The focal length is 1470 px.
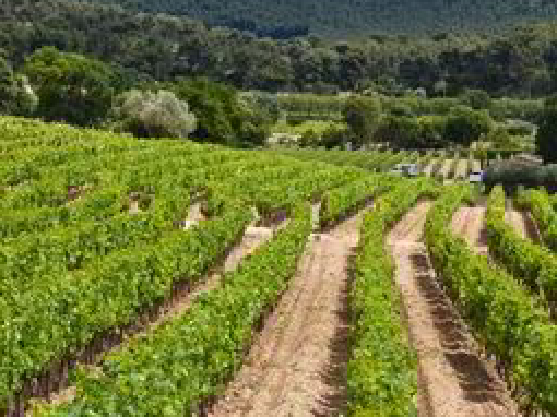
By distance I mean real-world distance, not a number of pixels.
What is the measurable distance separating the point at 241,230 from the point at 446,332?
14.8 m

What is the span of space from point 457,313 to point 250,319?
463 inches

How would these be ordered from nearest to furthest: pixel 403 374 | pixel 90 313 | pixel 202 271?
pixel 403 374 → pixel 90 313 → pixel 202 271

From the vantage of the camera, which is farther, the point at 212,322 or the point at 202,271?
the point at 202,271

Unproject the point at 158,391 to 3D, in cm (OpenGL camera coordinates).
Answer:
(-144, -219, -1758)

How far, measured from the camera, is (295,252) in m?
43.6

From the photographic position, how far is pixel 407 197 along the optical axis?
2767 inches

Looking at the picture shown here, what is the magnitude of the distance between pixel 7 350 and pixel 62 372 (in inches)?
195

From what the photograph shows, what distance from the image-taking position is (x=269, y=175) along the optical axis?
6713 centimetres

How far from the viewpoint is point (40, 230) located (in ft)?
135

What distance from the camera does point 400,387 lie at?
19380 mm

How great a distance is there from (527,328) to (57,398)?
8.12 metres

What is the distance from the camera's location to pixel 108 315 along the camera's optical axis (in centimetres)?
2684

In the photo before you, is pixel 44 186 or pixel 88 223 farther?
pixel 44 186

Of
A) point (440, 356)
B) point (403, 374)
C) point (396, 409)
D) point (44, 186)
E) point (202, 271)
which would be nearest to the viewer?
point (396, 409)

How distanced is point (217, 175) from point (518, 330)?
3922 centimetres

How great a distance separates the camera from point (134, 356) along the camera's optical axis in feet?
62.9

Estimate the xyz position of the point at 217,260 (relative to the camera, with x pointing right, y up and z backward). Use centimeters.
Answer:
(-178, -153, -4306)

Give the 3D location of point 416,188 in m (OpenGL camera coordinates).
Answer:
(7.21, 1.03, -77.09)

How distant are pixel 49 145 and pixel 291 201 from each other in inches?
529

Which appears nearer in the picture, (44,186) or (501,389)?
(501,389)

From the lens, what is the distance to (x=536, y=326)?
2459 cm

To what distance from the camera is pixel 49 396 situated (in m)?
24.9
